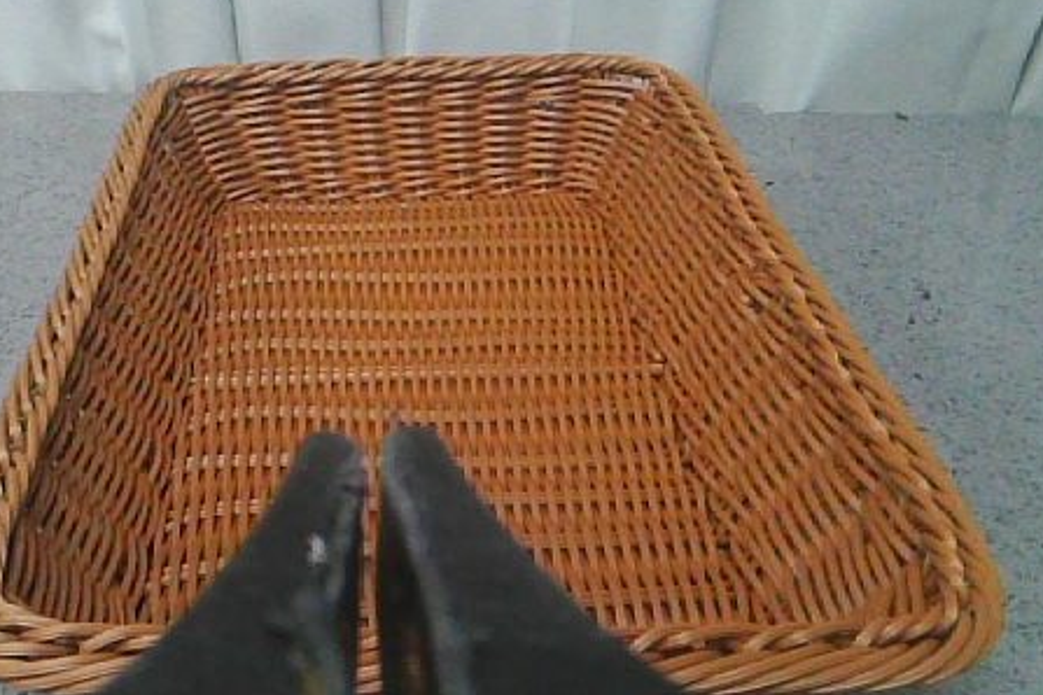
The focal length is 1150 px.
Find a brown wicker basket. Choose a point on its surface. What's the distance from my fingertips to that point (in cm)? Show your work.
Where the fingertips would meet: pixel (361, 566), depth ≈ 11.6 cm
Brown wicker basket: pixel (521, 253), depth ≈ 48.7 cm
Forward = object depth - fingertip depth = 48.7 - 11.6 = 37.1 cm
Right of the fingertips ≈ 6.7 cm
Down from the fingertips ≈ -2.8 cm
Straight-line distance = √(forward² + right² + down²) = √(37.1² + 6.7² + (-2.8)²) = 37.8 cm
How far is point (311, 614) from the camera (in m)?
0.075
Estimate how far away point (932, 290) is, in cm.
48.8
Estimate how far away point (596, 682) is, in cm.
6.8
